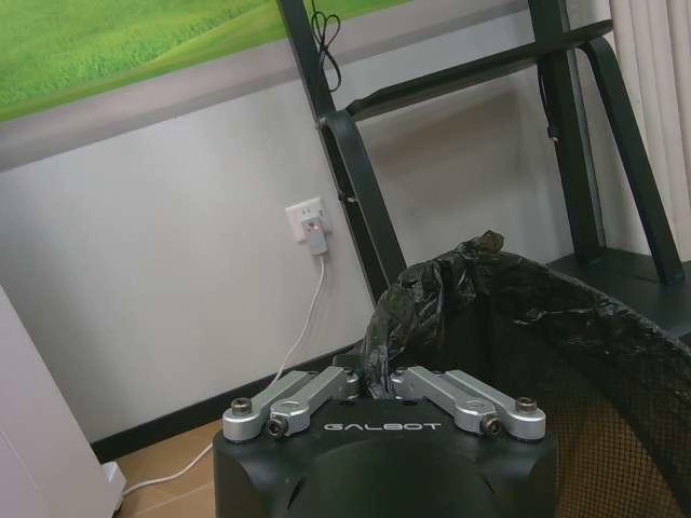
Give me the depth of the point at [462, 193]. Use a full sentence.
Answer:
The depth of the point at [462, 193] is 1.047 meters.
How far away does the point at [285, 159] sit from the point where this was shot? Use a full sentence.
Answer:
Seen from the camera, the point at [285, 159] lies at a depth of 0.951 meters.
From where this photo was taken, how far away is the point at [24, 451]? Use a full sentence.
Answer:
The range from the camera to the point at [24, 451] is 0.589 meters.
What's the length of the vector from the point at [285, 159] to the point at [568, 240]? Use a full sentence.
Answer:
The distance from the point at [285, 159] to the point at [568, 240] is 0.769 meters.
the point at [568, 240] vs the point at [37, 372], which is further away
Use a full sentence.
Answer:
As for the point at [568, 240] and the point at [37, 372], the farther away is the point at [568, 240].
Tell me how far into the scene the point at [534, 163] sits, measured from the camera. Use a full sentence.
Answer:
From the lens, the point at [534, 163] is about 1.068 meters away.
